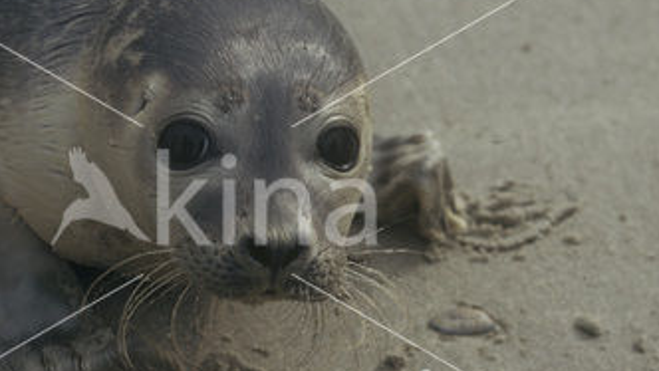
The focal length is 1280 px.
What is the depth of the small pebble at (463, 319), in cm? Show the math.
Edges: (428, 322), (498, 322)
Physical size: about 18.1 cm
Apparent size = 498 - 428 = 70 px
Depth = focal length * physical size / apparent size = 1280 * 18.1 / 70 = 331.0 cm
